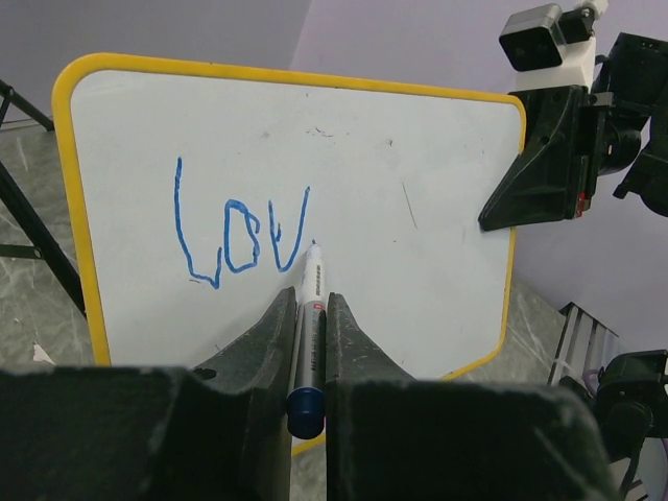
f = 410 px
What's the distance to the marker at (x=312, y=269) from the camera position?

17.8 centimeters

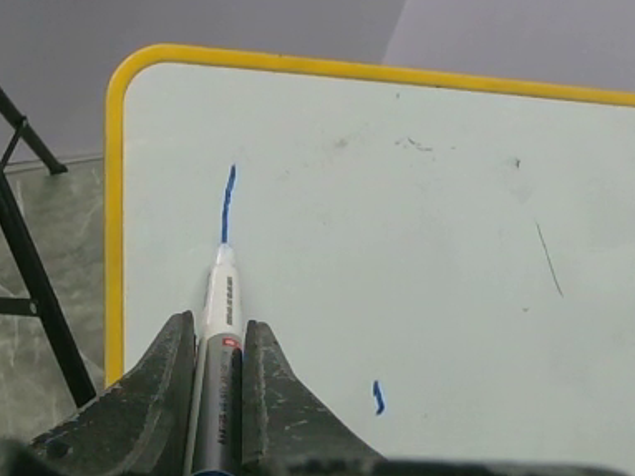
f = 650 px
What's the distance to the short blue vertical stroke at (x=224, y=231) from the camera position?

21.9 centimeters

